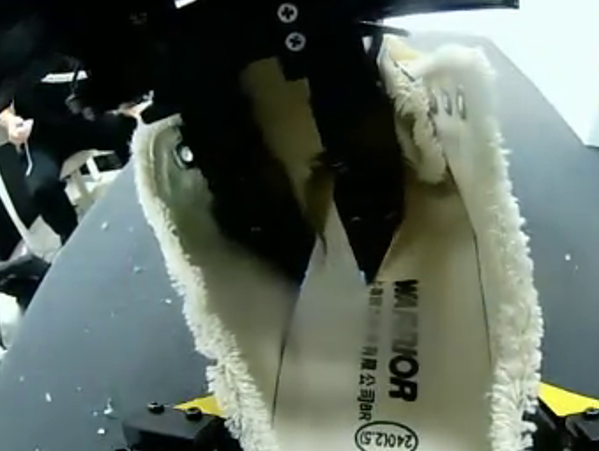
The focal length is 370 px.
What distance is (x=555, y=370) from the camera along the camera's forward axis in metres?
0.110

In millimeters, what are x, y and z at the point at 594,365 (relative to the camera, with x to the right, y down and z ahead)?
(113, 55, 105)

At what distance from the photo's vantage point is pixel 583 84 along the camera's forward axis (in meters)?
0.223

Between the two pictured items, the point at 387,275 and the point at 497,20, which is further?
the point at 497,20

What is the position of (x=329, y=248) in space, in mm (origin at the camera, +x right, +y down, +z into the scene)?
(11, 8, 137)

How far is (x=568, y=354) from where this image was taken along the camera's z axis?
4.44 inches

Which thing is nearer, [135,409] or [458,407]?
[458,407]

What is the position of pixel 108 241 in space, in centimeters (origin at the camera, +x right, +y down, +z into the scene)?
(-12.5, 0.7, 21.9)

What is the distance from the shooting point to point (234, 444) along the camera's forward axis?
0.080 metres

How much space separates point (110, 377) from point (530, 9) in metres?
0.490

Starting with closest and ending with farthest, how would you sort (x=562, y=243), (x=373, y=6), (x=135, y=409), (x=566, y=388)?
(x=373, y=6), (x=566, y=388), (x=135, y=409), (x=562, y=243)

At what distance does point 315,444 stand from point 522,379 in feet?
0.179

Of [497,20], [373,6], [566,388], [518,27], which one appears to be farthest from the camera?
[497,20]

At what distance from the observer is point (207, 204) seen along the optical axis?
0.124m

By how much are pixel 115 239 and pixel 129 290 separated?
5.2 cm

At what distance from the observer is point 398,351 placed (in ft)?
0.329

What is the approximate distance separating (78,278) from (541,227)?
268 millimetres

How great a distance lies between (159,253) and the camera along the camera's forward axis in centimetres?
20.0

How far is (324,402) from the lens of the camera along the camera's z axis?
95 mm

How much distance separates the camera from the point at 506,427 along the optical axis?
63 mm

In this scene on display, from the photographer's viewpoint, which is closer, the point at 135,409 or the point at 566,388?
the point at 566,388

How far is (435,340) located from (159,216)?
0.089 meters
